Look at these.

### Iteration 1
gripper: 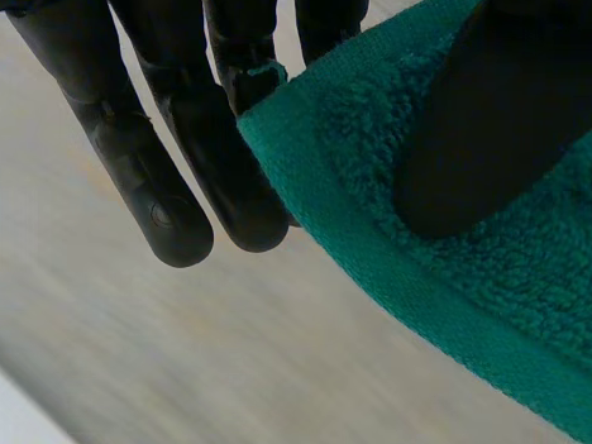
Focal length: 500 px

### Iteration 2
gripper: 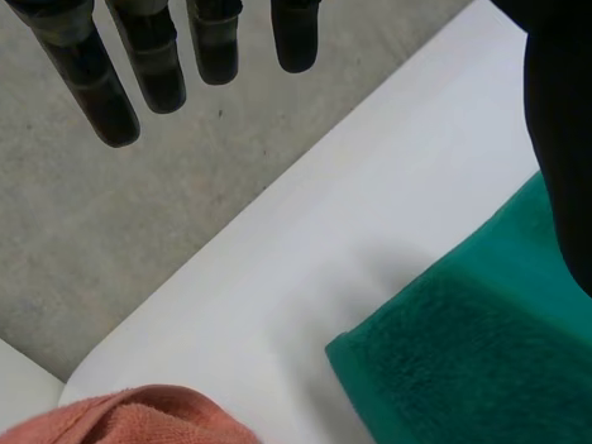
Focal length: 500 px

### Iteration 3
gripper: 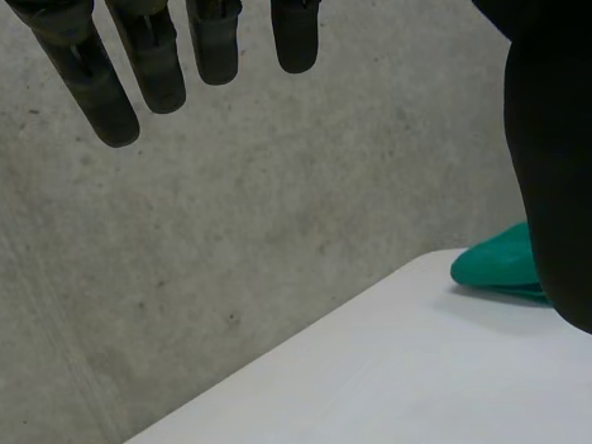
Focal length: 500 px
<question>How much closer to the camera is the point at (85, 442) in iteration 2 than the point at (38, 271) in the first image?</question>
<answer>13.9 inches</answer>
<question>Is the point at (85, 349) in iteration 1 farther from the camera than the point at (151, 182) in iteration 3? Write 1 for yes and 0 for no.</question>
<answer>0</answer>
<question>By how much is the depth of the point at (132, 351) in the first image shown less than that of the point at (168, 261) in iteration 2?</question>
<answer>3.2 inches</answer>
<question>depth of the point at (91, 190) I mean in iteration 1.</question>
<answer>about 21.5 inches</answer>
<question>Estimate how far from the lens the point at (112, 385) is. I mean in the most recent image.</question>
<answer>about 25.0 inches</answer>
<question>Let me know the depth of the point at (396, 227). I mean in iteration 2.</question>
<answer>about 12.1 inches</answer>
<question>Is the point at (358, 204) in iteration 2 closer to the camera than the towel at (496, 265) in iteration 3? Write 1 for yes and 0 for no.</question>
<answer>1</answer>
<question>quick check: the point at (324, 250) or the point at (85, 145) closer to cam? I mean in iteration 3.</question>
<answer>the point at (85, 145)</answer>
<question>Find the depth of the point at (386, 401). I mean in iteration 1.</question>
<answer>about 19.5 inches</answer>
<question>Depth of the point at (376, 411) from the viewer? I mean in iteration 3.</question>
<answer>about 18.7 inches</answer>
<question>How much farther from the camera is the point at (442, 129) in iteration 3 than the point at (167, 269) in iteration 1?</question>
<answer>20.8 inches</answer>
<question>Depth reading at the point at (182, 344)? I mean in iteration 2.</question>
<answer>about 15.8 inches</answer>
